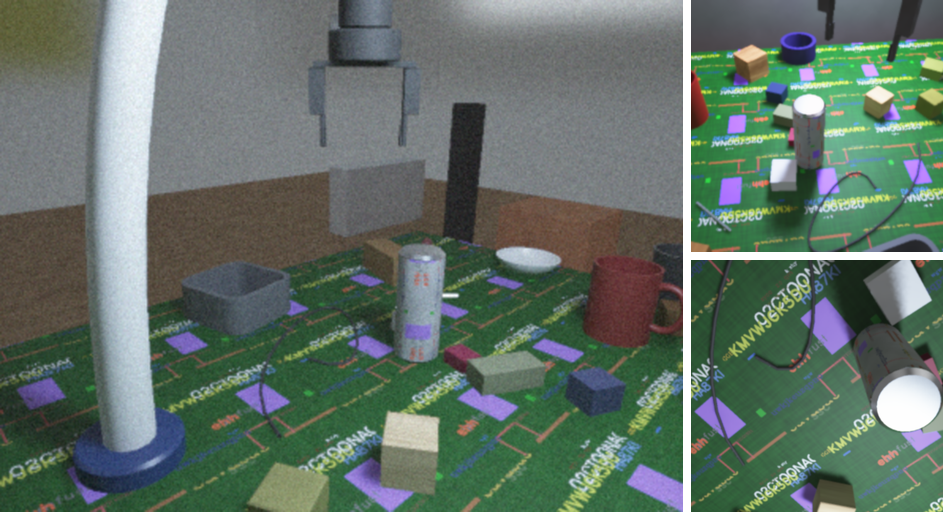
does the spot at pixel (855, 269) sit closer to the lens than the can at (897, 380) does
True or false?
false
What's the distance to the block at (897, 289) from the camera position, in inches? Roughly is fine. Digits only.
13
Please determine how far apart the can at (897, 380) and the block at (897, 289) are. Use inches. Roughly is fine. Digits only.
5
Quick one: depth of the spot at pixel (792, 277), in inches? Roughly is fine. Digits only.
14
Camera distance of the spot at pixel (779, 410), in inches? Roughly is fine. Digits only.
16
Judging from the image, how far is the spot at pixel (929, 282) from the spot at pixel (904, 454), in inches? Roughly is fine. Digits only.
8
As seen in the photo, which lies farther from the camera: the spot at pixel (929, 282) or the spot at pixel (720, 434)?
spot at pixel (720, 434)
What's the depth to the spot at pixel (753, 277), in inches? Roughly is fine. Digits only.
14
